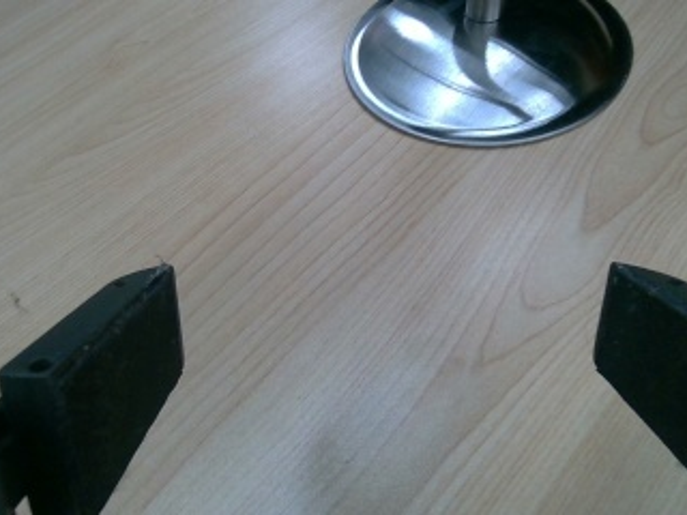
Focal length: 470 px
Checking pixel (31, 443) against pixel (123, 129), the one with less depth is pixel (31, 443).
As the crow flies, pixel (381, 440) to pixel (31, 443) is 120mm.
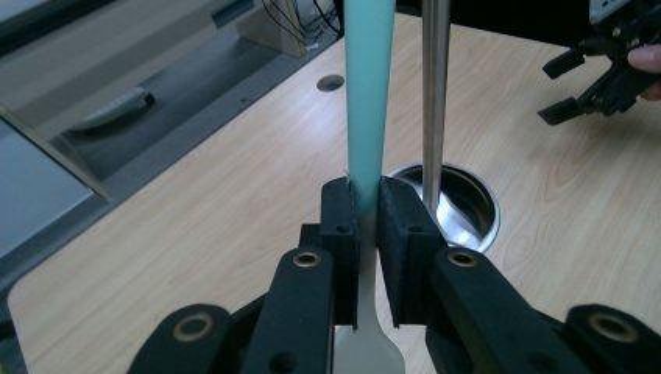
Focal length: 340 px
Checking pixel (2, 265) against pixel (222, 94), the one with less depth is pixel (2, 265).
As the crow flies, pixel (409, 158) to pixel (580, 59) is 235mm.
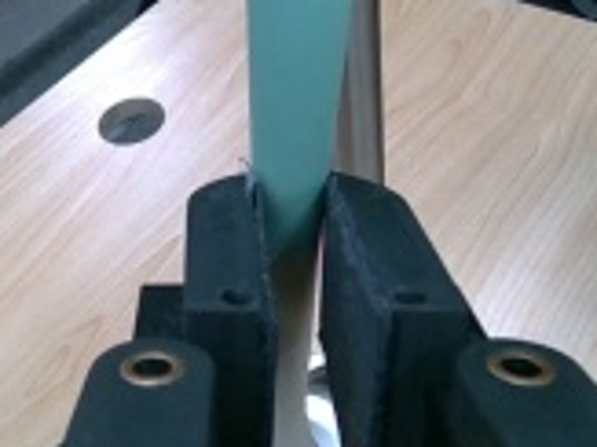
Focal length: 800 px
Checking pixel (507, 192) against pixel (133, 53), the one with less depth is pixel (507, 192).
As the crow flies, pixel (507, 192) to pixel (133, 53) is 306mm.
